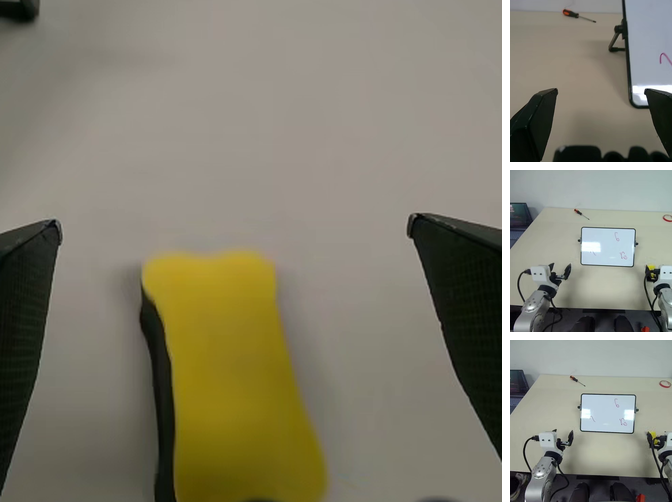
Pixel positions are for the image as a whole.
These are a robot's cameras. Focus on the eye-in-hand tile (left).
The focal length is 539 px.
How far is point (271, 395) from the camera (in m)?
0.153
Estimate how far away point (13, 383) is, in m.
0.077
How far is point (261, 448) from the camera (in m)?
0.143
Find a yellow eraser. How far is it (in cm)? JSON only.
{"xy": [233, 381], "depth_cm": 15.5}
